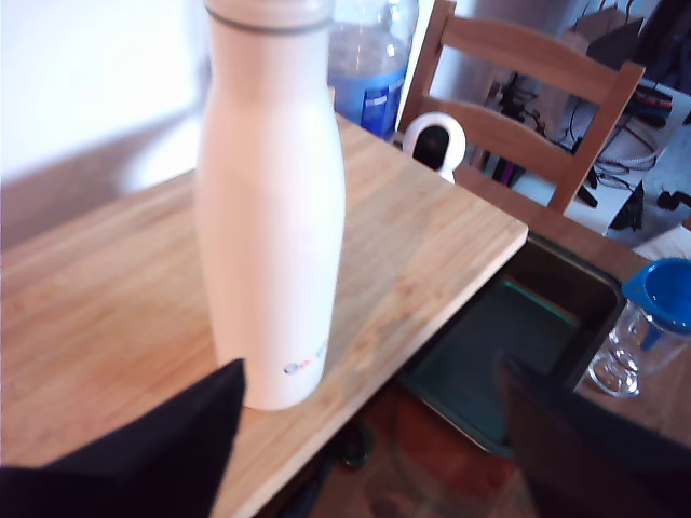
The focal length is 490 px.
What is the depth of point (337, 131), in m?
0.202
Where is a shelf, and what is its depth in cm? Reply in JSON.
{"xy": [433, 248], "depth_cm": 42.7}
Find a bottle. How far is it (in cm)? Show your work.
Position in the image: (269, 217)
Endpoints: (194, 205), (344, 205)
Span in the image = 344 - 194 = 150 px
Real span: about 6.4 cm
Distance = focal length * real span / span in the image = 490 * 6.4 / 150 = 20.9 cm
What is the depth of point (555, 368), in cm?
50.1
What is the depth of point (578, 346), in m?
0.495
